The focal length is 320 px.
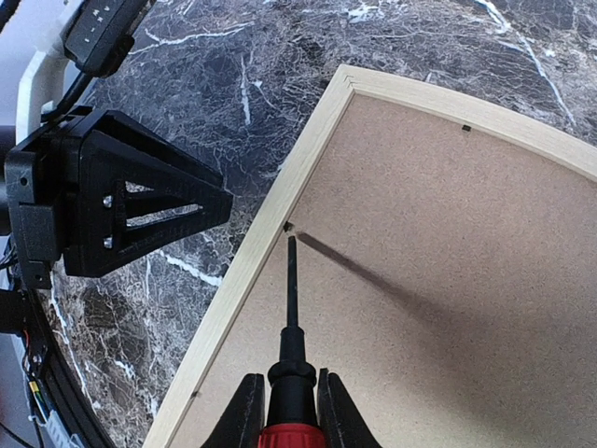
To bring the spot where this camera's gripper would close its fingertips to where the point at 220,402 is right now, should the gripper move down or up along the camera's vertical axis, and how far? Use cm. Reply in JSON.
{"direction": "down", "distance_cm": 5.8}

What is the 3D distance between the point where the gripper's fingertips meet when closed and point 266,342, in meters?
0.081

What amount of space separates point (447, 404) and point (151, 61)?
0.453 meters

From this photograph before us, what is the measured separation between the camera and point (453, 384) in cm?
12.8

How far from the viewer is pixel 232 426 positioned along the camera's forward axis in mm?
60

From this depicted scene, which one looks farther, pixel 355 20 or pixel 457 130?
pixel 355 20

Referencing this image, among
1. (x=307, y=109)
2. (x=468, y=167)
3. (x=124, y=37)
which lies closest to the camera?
(x=124, y=37)

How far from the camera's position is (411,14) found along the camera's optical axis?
0.210 metres

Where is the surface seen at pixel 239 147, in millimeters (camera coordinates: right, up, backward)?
(-40, 60, -243)

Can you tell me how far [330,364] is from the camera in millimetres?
155

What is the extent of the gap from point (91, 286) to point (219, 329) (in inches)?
7.60

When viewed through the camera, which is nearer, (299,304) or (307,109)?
(299,304)

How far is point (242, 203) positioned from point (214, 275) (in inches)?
2.18

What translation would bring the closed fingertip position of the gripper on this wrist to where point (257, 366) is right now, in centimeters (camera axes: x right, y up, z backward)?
(-1.9, -2.9, -7.7)

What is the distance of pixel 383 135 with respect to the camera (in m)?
0.175

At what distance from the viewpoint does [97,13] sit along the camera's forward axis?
0.093 metres

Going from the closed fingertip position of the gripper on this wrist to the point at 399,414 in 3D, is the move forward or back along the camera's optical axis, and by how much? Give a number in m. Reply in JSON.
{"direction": "forward", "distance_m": 0.040}

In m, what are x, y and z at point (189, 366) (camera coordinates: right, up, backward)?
(-0.064, -0.090, -0.184)

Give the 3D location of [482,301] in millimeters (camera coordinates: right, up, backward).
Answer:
(93, -37, -132)

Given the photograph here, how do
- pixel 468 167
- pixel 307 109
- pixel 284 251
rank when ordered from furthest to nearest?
pixel 307 109 > pixel 284 251 > pixel 468 167

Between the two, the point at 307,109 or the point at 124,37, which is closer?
the point at 124,37

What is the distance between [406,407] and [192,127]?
27.1 cm

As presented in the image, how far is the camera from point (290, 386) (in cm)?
8.0

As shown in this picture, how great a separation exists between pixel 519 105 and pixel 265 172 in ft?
0.601

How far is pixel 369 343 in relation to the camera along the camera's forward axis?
0.492ft

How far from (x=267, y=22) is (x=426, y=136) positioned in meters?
0.213

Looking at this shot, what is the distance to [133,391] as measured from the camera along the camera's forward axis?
0.229 m
